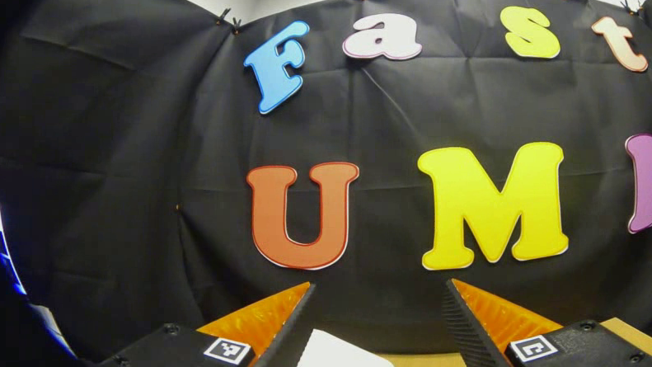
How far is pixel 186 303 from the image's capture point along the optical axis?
0.67m

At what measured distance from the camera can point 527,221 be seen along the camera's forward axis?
17.29 inches

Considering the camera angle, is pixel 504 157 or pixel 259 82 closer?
pixel 504 157

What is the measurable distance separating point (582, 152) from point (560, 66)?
0.29 m

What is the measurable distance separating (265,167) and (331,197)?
20.7cm

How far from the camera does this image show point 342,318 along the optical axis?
22.33 inches

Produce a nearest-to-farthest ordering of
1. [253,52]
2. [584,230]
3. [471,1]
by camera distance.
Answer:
[584,230] → [471,1] → [253,52]

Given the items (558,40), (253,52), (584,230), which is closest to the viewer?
(584,230)

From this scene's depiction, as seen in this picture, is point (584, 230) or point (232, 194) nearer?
point (584, 230)

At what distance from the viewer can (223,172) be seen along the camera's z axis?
72.3 centimetres

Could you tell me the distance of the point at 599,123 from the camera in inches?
14.08

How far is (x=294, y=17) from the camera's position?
76.0 centimetres

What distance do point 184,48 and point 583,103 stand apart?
1.25 meters

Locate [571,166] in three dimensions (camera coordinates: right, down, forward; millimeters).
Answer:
(547, -43, 402)

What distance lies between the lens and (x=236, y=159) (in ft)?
2.37

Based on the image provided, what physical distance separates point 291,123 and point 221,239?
0.41 meters

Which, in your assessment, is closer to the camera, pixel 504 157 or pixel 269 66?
pixel 504 157

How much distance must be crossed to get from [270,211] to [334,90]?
0.39m

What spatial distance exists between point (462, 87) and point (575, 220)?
0.46m

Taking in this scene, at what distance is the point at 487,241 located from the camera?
47.0cm

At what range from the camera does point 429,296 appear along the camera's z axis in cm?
50.2

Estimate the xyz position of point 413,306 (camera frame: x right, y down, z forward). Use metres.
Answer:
(0.181, 0.319, 0.512)

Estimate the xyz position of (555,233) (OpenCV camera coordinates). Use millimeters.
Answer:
(494, 135, 405)
